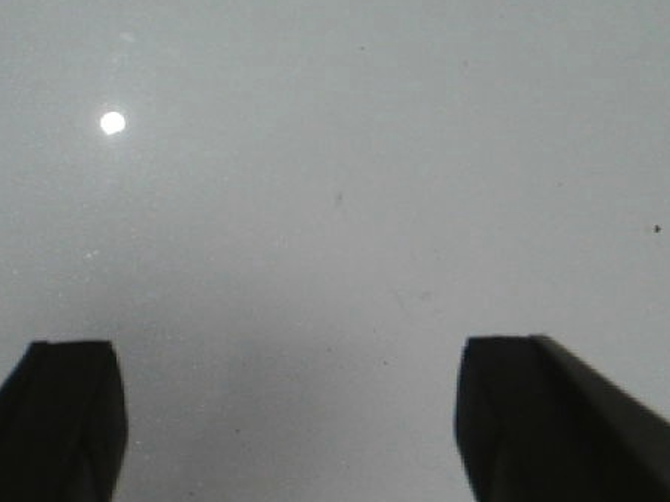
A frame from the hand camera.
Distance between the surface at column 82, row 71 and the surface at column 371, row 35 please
15.7 cm
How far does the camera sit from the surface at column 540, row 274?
36.0 cm
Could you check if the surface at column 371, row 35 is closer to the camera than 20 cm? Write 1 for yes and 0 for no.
0
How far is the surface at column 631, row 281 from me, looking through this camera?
36.2 cm
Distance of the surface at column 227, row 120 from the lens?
37.8 cm
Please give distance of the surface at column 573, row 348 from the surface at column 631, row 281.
4.4 cm
